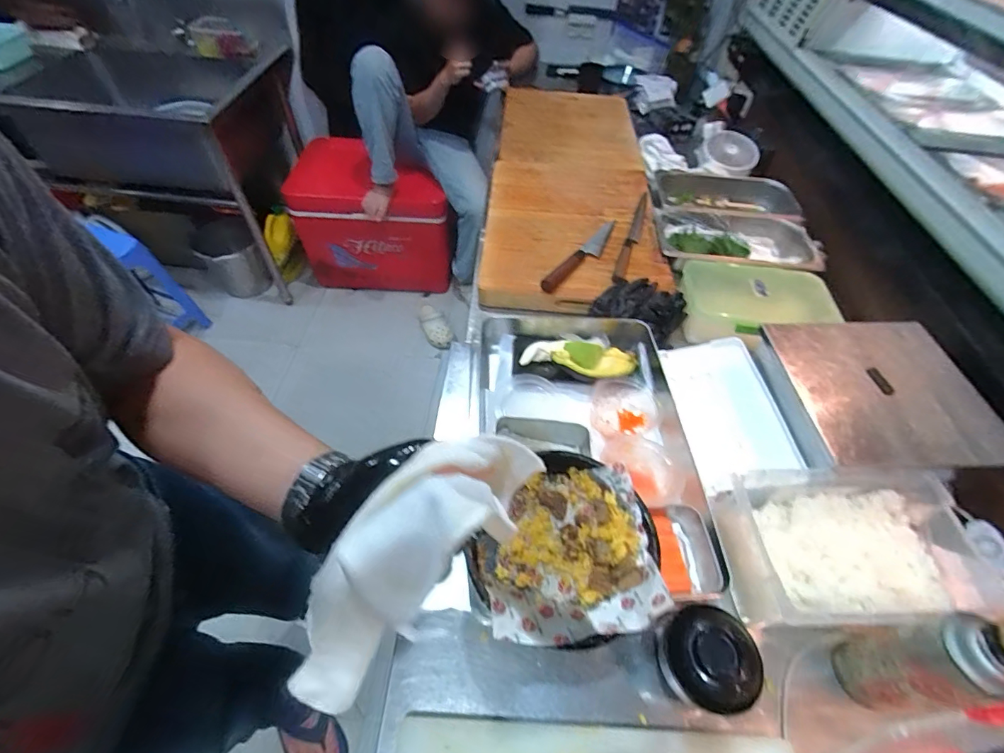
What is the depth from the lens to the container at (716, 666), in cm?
47.4
